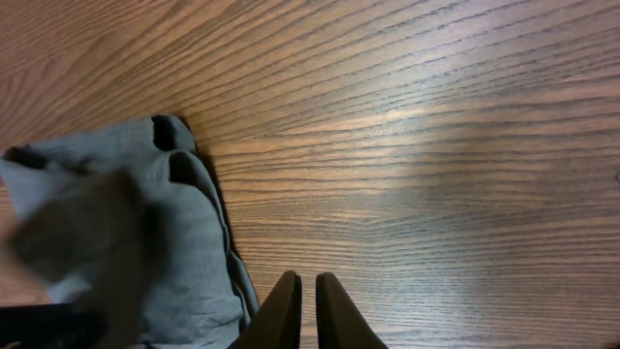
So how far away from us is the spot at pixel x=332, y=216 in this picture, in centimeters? 24.2
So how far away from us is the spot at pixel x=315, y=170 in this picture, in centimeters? 23.9
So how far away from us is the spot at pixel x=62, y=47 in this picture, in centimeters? 31.6
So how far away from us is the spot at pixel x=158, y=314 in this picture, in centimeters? 32.4
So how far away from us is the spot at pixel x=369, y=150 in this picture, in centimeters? 22.0
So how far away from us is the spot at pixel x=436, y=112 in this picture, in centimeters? 19.8
